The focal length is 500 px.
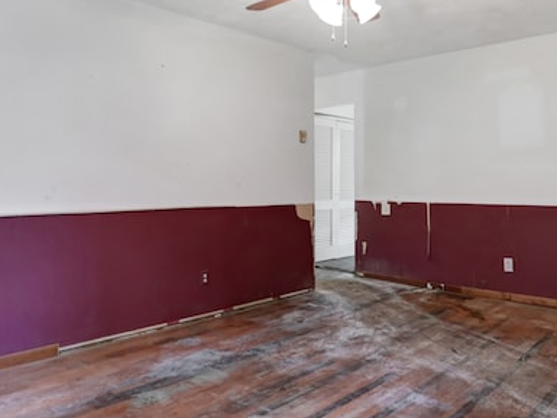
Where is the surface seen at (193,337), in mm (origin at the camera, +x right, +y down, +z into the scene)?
(-618, 952, 3903)

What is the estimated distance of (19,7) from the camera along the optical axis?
11.0 ft

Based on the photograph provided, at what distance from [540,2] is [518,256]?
2.38 m

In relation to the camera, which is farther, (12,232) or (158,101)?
(158,101)

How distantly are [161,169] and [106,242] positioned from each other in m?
0.70

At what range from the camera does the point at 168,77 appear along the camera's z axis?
13.5ft

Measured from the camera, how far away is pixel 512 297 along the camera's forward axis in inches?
185

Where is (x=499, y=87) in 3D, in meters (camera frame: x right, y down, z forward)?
(2.21, -1.21, 4.66)

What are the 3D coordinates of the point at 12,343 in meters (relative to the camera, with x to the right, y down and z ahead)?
(-1.66, 0.84, 3.46)

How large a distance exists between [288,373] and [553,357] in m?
1.75

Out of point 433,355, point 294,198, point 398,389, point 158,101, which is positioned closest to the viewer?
point 398,389

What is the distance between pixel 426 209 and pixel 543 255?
1323 mm

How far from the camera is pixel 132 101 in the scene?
3923mm

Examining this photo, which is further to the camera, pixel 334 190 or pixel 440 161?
pixel 334 190

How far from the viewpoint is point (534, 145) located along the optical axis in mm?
4459

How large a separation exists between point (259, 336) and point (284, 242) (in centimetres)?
133

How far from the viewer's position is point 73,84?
361 cm

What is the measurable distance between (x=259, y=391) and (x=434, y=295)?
2.74 metres

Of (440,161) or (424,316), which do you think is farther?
(440,161)

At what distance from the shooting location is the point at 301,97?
5137 millimetres

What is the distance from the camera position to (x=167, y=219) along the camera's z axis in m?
4.18

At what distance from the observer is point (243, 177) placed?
4.69 metres

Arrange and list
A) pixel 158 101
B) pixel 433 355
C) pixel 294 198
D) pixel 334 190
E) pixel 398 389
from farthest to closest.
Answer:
pixel 334 190
pixel 294 198
pixel 158 101
pixel 433 355
pixel 398 389
